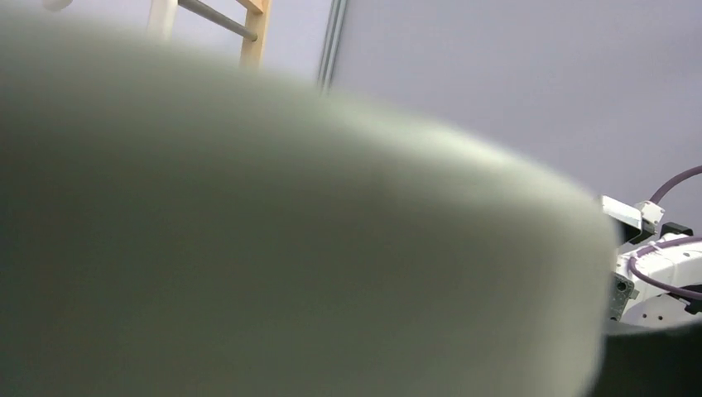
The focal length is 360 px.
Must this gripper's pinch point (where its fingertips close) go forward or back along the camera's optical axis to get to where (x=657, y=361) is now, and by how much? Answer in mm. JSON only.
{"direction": "back", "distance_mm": 108}

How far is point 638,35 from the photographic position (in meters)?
0.726

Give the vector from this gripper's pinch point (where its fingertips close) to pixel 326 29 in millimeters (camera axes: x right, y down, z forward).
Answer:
(-79, -462, 782)

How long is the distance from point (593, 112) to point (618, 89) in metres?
0.062

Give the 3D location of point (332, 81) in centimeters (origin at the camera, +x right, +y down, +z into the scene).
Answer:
(-6.6, -31.8, 97.1)

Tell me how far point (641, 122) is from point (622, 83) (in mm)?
94

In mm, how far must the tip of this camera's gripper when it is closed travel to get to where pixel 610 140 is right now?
851

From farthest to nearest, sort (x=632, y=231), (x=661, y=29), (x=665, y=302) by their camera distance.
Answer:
(x=661, y=29)
(x=665, y=302)
(x=632, y=231)

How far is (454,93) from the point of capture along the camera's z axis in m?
0.870

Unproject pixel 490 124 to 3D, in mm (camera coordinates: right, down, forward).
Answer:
(320, -178, 855)

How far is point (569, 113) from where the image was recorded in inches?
31.26

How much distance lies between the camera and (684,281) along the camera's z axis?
478 mm

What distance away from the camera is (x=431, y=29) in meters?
0.862

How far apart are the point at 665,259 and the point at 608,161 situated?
0.383m

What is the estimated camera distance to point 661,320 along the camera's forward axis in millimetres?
533

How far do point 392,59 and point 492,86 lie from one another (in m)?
0.253

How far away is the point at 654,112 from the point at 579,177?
0.617 feet

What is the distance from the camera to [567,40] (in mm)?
769

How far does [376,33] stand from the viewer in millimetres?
908

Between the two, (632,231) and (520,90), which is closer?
(632,231)

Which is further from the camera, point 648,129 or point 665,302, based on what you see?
point 648,129

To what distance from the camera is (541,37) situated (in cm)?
78.5

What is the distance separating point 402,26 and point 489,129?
0.334 metres

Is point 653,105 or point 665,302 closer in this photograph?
point 665,302

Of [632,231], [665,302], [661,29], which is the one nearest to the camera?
[632,231]

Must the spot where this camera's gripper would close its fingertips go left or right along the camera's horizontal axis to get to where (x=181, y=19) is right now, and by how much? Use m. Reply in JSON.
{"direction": "left", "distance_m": 0.273}

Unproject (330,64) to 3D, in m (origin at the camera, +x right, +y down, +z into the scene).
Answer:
(-0.069, -0.358, 0.951)
